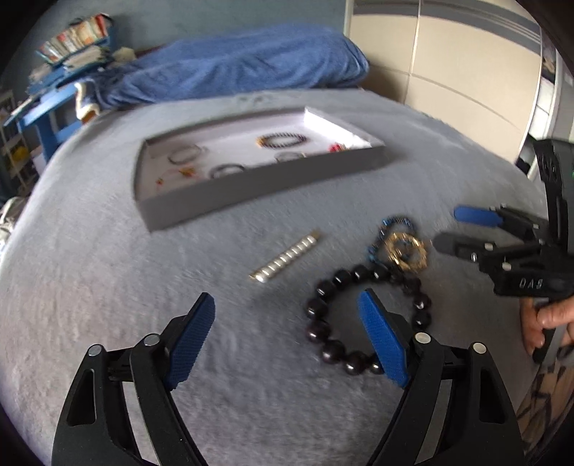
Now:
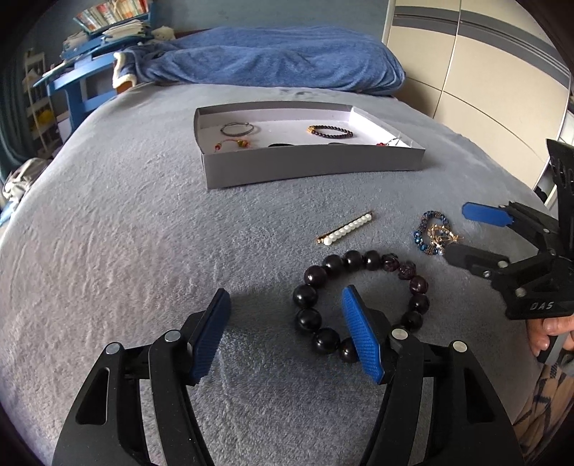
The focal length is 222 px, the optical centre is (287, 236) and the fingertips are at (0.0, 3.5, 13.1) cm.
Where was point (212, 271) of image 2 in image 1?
[153, 321]
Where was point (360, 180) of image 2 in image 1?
[308, 194]
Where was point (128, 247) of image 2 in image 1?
[88, 301]
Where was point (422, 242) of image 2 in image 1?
[377, 259]
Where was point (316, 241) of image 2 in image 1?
[250, 278]
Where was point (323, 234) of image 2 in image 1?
[256, 269]
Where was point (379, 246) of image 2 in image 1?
[327, 272]
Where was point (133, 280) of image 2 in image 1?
[93, 333]
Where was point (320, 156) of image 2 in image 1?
[262, 177]
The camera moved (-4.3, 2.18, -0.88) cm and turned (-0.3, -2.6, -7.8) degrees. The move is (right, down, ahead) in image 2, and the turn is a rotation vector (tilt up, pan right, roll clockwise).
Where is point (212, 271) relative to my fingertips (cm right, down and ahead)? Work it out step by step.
Match in image 1: (153, 321)
Lens distortion: too large to triangulate
Depth by eye ≈ 13.2 cm
Right of the camera ≈ -4.6 cm
Down from the camera ≈ 2.2 cm
From the fingertips = (right, down, depth) − fingertips = (-4.6, 2.2, 13.2) − (0.0, 3.5, 13.1) = (-4.6, -1.3, 0.1) cm
Would the fingertips close on that exact spot? maybe
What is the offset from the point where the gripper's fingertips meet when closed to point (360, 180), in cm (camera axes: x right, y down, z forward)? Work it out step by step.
Match in image 1: (308, 194)
Lens distortion: too large to triangulate
Depth by eye ≈ 22.8 cm
Right of the camera ≈ 8.1 cm
Down from the camera ≈ -6.2 cm
From the fingertips = (right, down, depth) − fingertips = (8.1, -6.2, 22.8) − (0.0, 3.5, 13.1) = (8.1, -9.7, 9.7) cm
Would the fingertips close on that exact spot? no
